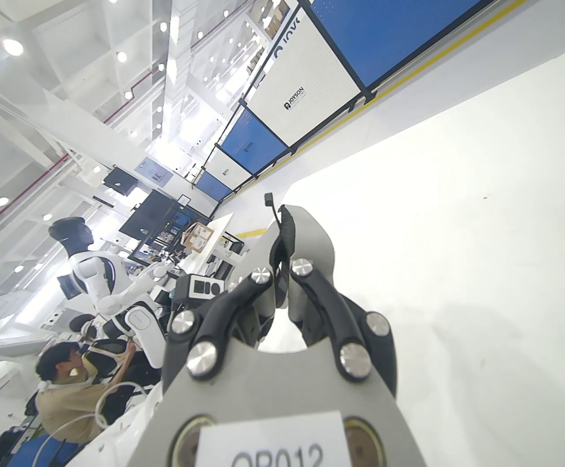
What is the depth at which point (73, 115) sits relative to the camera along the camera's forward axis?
3851 mm

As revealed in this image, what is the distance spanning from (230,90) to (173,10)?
188.6 centimetres

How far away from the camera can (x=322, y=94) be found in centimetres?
219.3

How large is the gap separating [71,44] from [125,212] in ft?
11.048

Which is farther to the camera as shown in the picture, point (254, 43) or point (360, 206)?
point (254, 43)

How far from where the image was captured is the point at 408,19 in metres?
1.510

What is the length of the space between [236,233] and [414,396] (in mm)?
3041

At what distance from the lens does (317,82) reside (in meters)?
2.114

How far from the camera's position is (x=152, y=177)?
4.688 m

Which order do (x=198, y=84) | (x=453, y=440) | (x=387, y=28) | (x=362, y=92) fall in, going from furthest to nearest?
(x=198, y=84)
(x=362, y=92)
(x=387, y=28)
(x=453, y=440)

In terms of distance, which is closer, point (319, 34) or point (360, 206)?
point (360, 206)

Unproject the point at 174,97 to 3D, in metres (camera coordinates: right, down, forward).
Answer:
(-3.012, -3.436, 5.359)

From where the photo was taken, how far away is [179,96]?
5.399m

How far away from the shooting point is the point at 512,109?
0.268 m

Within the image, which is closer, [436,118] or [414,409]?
[414,409]

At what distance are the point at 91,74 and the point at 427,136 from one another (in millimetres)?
6710

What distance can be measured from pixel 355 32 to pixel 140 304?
2.793 metres

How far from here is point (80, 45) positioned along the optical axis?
373.4 centimetres

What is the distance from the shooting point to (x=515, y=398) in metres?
0.147

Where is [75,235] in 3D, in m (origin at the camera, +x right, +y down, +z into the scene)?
(-1.404, 0.079, 1.306)

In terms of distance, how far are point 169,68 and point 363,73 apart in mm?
5550

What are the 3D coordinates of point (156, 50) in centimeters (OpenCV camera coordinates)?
(-339.5, -453.3, 513.7)

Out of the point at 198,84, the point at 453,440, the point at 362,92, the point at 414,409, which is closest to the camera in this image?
the point at 453,440
